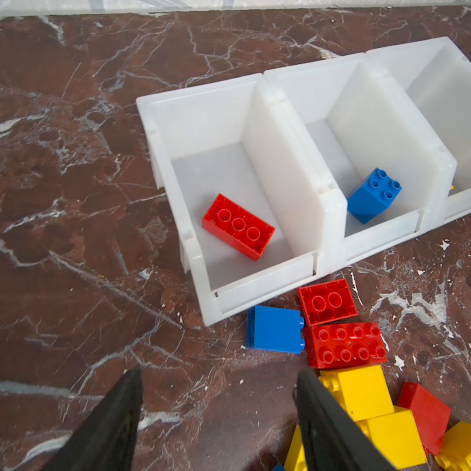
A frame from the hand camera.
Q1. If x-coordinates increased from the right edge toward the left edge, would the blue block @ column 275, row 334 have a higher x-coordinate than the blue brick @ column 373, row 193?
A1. yes

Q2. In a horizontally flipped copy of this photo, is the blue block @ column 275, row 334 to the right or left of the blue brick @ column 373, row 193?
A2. right

